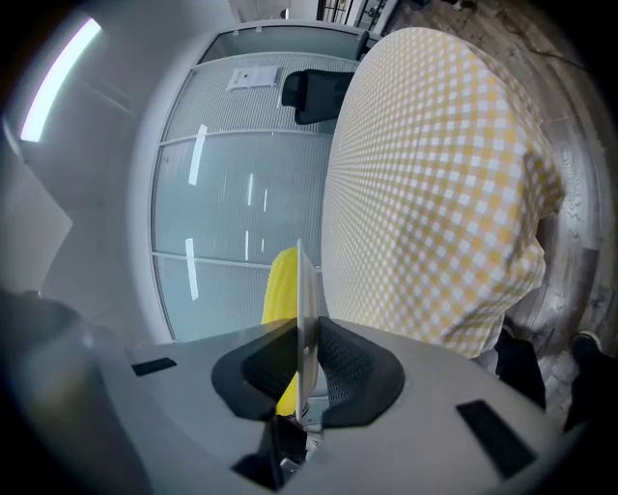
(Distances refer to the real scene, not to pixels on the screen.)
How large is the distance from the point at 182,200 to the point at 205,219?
1.030 feet

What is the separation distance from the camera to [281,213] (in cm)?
109.8

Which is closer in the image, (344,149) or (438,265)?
(438,265)

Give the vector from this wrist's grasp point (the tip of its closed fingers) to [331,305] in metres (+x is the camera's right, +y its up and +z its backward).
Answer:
(0.099, -0.195, -0.487)

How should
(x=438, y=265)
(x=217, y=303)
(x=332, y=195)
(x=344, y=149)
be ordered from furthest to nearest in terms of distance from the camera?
(x=217, y=303)
(x=332, y=195)
(x=344, y=149)
(x=438, y=265)

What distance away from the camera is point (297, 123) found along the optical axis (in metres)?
0.875

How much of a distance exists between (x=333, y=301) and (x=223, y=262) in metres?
0.999

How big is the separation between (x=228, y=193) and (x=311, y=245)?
2.582 ft

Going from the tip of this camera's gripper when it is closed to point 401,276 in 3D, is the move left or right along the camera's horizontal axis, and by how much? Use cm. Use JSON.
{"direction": "right", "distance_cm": 14.4}

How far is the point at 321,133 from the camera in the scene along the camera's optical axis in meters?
1.002

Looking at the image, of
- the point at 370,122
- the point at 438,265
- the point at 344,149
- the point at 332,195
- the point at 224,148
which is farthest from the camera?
the point at 224,148

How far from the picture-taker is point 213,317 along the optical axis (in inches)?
47.32

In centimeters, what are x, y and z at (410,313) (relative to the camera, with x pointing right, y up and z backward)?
(13.6, -9.0, -16.4)

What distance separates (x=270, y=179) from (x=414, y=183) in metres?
1.076

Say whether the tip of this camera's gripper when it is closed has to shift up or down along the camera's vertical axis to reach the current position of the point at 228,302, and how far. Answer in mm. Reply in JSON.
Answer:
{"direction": "down", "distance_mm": 451}

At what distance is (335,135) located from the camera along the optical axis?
2.185 ft

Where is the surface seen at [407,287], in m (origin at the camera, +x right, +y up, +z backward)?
(0.137, -0.058, -0.180)

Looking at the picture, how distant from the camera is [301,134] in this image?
0.996m

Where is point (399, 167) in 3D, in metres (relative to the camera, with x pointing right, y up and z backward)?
(0.147, 0.130, -0.201)

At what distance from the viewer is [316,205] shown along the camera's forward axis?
3.624 ft

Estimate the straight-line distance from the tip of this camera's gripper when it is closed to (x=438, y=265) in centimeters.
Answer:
15.5

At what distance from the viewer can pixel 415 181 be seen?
167 millimetres

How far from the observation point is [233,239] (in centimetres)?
110.5

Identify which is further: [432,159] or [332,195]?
[332,195]

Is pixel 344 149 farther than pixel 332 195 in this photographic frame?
No

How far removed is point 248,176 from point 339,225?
2.925 feet

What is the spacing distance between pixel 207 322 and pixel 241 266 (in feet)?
2.546
